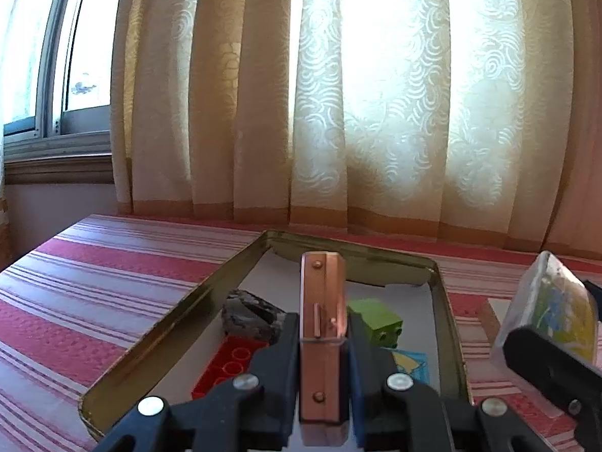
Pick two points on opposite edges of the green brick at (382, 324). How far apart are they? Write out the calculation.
Physical size ≈ 4.9 cm
Edge pixels: (357, 299), (398, 340)
Size in pixels = √((398 - 357)² + (340 - 299)²) = 58 px
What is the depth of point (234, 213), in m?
0.49
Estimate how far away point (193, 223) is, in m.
0.48
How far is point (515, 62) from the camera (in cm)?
37.0
